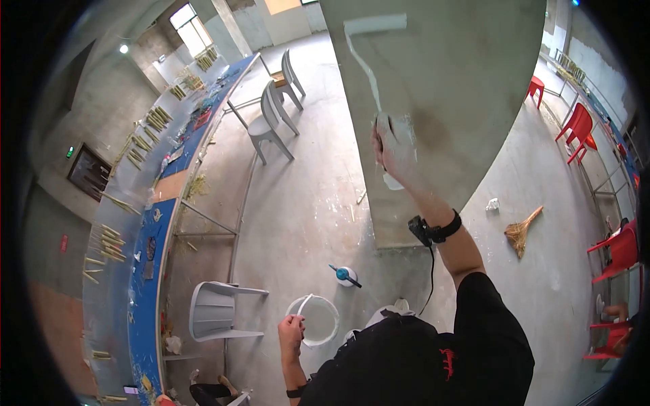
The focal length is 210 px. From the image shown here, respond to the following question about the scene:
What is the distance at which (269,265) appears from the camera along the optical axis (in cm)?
173.3

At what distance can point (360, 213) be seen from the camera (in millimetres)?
1753

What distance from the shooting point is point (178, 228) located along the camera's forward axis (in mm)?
2181

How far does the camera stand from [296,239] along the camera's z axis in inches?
71.30

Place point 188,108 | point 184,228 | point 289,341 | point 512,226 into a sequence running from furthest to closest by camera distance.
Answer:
point 184,228 → point 188,108 → point 512,226 → point 289,341

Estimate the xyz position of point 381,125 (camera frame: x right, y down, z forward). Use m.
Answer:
(0.075, -0.148, 0.316)

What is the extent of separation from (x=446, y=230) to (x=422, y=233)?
67mm

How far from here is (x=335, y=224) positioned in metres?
1.761

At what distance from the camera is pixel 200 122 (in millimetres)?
1575

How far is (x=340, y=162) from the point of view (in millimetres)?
2075

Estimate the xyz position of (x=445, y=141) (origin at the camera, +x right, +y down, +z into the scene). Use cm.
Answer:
(32.0, -21.6, 52.2)

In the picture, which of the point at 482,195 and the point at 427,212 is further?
the point at 482,195

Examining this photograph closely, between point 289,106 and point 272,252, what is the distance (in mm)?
2068

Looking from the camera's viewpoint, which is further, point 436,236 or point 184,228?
point 184,228

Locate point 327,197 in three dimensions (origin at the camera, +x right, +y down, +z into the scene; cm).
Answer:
(-8.2, -16.1, 188.8)

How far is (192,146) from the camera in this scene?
1.413 meters

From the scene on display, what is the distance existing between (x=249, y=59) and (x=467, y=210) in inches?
128.91

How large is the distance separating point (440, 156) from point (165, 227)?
5.936ft

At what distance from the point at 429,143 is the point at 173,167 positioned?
1906 millimetres

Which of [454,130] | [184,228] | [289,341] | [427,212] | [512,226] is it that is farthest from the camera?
[184,228]

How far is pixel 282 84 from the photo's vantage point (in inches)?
87.66

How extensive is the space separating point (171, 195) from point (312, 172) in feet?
4.419

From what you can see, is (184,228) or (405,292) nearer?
(405,292)
